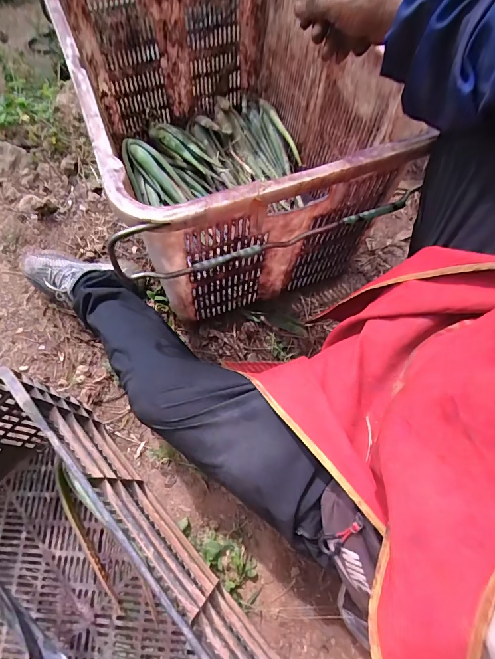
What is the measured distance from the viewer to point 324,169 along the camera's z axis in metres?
0.490

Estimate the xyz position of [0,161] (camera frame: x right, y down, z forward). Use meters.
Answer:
(-0.568, -0.385, 0.858)

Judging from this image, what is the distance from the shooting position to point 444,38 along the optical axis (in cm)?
40.6

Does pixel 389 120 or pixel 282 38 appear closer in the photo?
pixel 389 120

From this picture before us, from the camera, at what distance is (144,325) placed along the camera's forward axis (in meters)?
0.618

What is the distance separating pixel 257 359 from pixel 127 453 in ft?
0.953

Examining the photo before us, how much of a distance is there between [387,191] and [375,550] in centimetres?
48.1

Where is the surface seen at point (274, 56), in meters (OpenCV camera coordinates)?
(0.050, -0.521, 0.752)

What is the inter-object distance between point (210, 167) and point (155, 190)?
4.95 inches

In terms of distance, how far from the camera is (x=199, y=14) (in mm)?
745

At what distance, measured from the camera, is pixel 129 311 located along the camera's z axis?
64.8cm

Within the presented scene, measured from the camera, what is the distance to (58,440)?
1.455 feet

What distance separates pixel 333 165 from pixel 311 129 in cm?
31.4

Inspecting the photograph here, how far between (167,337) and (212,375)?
0.148 metres

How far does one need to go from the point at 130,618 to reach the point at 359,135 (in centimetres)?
82.4

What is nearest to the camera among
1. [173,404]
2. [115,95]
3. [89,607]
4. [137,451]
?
[173,404]

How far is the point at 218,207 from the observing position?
470mm

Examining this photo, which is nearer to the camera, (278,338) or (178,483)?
(178,483)

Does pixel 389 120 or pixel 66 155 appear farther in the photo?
pixel 66 155

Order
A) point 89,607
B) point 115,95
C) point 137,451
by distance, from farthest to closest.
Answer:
point 115,95, point 137,451, point 89,607

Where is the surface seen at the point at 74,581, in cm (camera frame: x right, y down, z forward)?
(-25.8, 37.5, 53.4)

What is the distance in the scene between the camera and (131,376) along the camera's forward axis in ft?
1.687

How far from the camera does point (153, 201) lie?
788 mm
